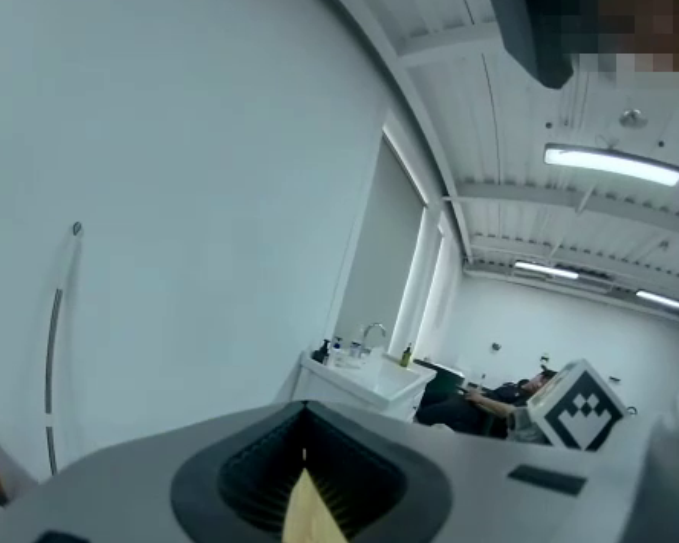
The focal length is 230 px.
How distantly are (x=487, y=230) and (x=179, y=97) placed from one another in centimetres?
435.4

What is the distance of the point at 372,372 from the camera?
1.353 meters

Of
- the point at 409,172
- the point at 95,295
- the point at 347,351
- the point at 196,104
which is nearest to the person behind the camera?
the point at 95,295

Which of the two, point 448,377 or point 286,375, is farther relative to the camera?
point 448,377

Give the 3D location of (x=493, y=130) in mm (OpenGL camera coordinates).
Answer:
(1385, 1256, -1759)

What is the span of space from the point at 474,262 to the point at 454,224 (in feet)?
5.511

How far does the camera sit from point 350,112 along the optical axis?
1.183 meters

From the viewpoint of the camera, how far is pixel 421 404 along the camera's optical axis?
1789mm

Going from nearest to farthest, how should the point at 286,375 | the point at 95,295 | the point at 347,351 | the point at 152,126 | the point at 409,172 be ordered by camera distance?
the point at 95,295 → the point at 152,126 → the point at 286,375 → the point at 347,351 → the point at 409,172

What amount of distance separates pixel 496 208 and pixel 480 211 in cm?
25.0

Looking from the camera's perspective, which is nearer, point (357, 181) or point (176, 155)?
point (176, 155)

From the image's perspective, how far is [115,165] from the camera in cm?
42.6

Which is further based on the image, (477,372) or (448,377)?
(477,372)

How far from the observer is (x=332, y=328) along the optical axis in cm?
131.0

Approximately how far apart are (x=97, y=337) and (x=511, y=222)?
4.379m

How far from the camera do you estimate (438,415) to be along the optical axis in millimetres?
1535

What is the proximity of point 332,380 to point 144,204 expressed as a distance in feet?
3.264

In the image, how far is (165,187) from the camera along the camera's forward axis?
0.552m

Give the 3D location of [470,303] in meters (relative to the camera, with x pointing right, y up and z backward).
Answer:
(2.829, -0.648, -4.717)

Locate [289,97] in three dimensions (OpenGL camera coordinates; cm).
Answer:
(-18.8, 74.6, -85.1)

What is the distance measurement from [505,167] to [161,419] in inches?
130.45

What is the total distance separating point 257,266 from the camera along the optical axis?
0.859 meters

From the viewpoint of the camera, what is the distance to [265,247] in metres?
0.874
